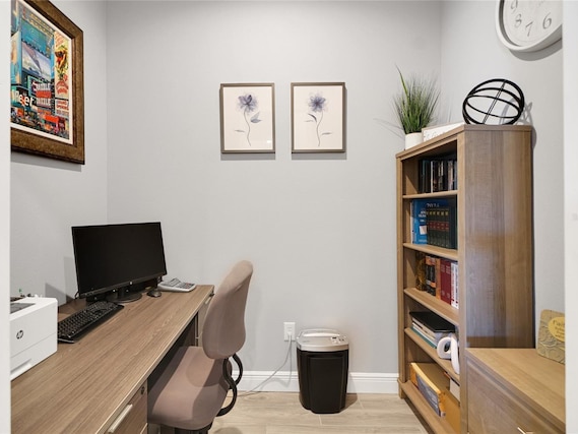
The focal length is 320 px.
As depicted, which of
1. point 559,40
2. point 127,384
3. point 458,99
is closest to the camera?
point 127,384

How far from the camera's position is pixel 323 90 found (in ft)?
7.02

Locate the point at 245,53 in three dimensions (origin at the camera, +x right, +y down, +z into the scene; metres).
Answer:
(-0.30, -1.12, 2.15)

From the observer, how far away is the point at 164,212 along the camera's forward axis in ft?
7.11

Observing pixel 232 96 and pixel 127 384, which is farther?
pixel 232 96

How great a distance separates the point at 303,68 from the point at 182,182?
44.7 inches

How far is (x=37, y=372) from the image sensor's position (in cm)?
99

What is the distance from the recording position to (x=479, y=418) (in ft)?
3.95

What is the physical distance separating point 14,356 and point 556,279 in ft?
6.30

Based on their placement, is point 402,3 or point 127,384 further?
point 402,3

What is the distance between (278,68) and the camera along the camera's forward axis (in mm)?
2149

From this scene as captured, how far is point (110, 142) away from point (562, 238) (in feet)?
8.36

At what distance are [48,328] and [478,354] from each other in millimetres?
1594

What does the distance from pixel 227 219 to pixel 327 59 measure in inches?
50.7

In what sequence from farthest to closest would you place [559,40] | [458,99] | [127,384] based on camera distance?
1. [458,99]
2. [559,40]
3. [127,384]

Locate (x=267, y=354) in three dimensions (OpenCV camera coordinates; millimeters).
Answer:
(-149, 946, 2175)

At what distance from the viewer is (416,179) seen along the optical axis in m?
2.09

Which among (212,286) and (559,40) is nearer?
(559,40)

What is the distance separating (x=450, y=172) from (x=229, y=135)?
138 cm

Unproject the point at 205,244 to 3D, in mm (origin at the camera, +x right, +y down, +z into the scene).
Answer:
(-577, 189, 2169)

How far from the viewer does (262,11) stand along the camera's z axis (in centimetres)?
214

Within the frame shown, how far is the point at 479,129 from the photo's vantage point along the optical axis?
134 centimetres

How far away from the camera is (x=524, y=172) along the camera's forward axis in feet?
4.48
